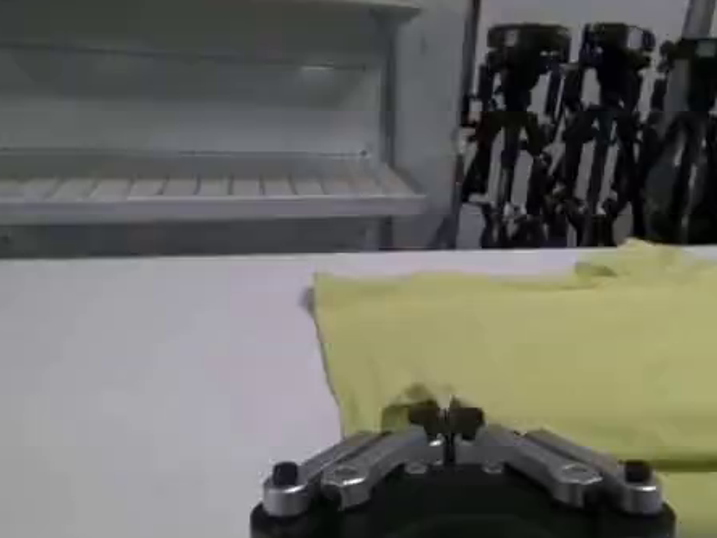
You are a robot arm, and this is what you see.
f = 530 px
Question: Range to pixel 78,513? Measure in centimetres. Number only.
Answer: 23.6

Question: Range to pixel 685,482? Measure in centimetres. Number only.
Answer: 24.8

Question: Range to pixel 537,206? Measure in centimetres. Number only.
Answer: 111.2

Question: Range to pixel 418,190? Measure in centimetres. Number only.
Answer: 110.9

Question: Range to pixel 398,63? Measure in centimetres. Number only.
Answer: 125.4

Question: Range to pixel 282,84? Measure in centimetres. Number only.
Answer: 126.0

